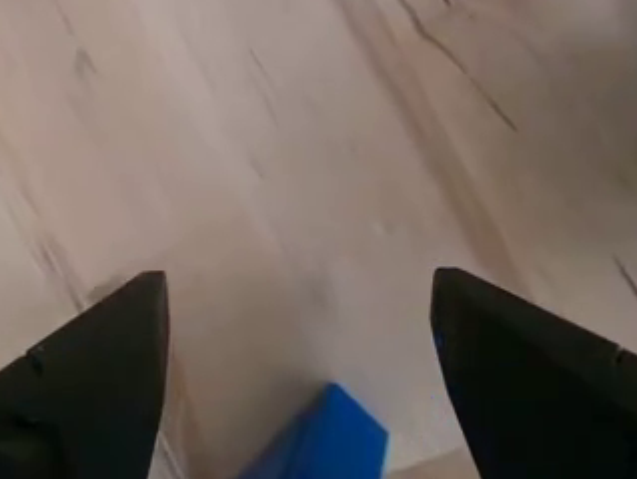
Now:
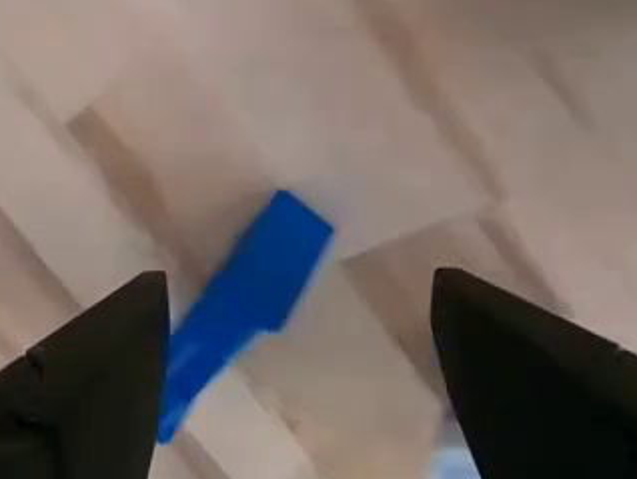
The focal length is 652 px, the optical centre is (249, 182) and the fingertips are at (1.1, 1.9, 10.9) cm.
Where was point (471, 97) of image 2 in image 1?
[555, 293]
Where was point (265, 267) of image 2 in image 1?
out of view
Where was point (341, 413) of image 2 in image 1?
out of view
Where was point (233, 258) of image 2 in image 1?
[275, 466]
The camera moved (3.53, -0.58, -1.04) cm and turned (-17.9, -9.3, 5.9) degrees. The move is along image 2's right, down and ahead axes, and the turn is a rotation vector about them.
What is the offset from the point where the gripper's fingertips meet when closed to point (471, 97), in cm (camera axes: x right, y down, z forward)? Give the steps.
Same point in image 1: (555, 293)
Lens distortion: small
Without the rotation = (555, 293) rotated by (17.9, 9.3, -5.9) degrees = (698, 47)
Disparity in x = 698 - 471 = 227 px
Pixels from centre = 698 - 249 = 449 px
Depth = (focal length * move right - pixels from centre * move ahead) / disparity = (652 * 3.53 - 449 * (-1.04)) / 227 = (2301.56 - (-466.96)) / 227 = 2768.52 / 227 = 12.2 cm
Right of the camera = (x - centre x) * depth / focal length = (471 - 249) * 12.2 / 652 = 4.2 cm
Down from the camera = (y - centre y) * depth / focal length = (97 - 182) * 12.2 / 652 = -1.6 cm
Offset = (right, down, depth) - fingertips = (4.2, -1.6, 12.2) - (1.1, 1.9, 10.9) = (3.1, -3.5, 1.3) cm
Is that point where the fingertips would close? no
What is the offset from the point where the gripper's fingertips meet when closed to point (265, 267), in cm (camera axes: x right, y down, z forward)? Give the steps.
Same point in image 1: out of view, so can't triangulate
Depth: about 15.2 cm
Right of the camera = (x - centre x) * depth / focal length = (265 - 249) * 15.2 / 652 = 0.4 cm
Down from the camera = (y - centre y) * depth / focal length = (267 - 182) * 15.2 / 652 = 2.0 cm
Offset = (right, down, depth) - fingertips = (0.4, 2.0, 15.2) - (1.1, 1.9, 10.9) = (-0.7, 0.1, 4.3) cm
Is that point where the fingertips would close? no
